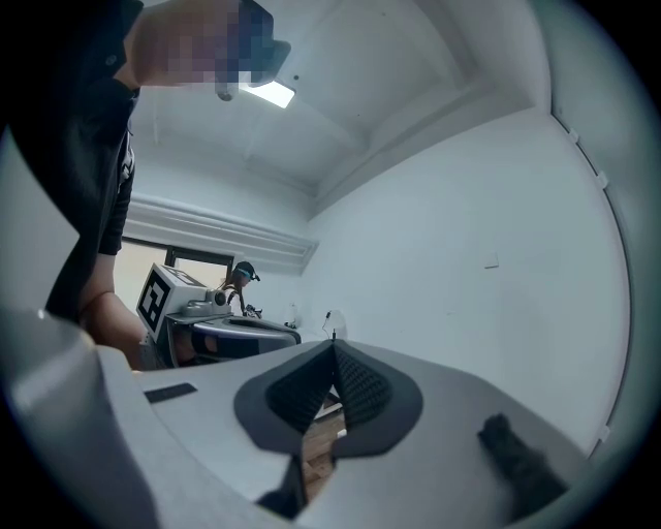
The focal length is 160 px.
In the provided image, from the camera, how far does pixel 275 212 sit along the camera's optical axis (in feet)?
7.998

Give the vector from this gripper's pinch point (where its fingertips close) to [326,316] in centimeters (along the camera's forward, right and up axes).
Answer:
(143.4, -4.2, -49.2)

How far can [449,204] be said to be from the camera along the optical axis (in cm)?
97.5

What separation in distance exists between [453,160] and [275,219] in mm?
2434

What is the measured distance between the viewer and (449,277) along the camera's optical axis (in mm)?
930

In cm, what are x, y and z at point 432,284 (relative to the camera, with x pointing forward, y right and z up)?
(102.0, 73.4, -15.6)

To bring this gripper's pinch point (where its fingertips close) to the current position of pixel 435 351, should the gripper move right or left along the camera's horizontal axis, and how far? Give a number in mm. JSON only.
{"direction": "right", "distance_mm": 738}

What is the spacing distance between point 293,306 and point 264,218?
1.447 metres

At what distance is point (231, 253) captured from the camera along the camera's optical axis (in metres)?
2.089

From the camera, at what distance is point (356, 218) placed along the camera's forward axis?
1781 mm

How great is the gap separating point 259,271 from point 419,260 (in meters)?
2.117

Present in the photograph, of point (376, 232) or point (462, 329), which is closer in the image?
point (462, 329)

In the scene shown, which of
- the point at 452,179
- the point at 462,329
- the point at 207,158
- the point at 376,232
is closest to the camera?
the point at 462,329

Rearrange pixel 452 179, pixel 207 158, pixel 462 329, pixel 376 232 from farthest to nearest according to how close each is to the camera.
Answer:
pixel 207 158
pixel 376 232
pixel 452 179
pixel 462 329

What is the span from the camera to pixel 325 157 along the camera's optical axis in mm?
2318

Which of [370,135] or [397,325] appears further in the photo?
[370,135]

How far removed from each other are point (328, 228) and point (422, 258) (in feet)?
4.612

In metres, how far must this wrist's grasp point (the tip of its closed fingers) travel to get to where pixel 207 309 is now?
0.142

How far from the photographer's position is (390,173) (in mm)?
1460

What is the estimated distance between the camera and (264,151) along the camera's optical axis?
209.1cm

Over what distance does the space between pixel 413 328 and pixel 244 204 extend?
2.651 metres

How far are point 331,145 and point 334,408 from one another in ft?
11.246

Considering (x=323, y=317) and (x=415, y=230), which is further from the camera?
(x=323, y=317)

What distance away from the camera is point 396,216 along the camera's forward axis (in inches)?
53.41

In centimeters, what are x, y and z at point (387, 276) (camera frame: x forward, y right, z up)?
(133.7, 49.8, -11.6)

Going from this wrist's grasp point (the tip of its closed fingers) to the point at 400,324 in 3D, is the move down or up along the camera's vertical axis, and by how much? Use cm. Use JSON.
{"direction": "down", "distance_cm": 44.7}

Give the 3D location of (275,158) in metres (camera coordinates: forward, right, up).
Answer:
(2.260, -0.952, 1.768)
